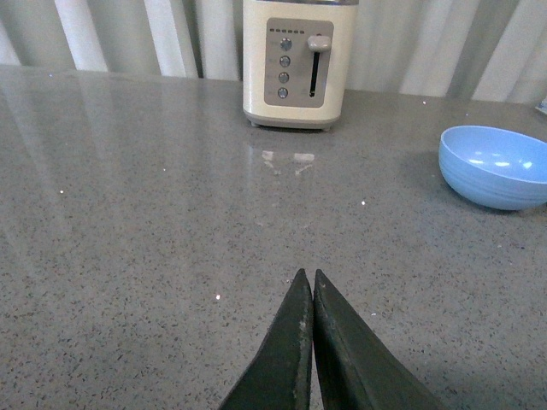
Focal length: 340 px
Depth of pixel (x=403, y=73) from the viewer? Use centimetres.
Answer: Estimated at 70.8 centimetres.
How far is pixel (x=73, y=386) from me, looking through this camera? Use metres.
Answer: Roughly 0.198 metres from the viewpoint.
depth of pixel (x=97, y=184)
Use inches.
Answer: Estimated at 14.8 inches.
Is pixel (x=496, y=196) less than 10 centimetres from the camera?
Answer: No.
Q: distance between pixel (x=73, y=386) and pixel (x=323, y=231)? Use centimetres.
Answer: Just about 22.4 centimetres.
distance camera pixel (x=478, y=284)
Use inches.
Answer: Roughly 11.0 inches from the viewpoint.
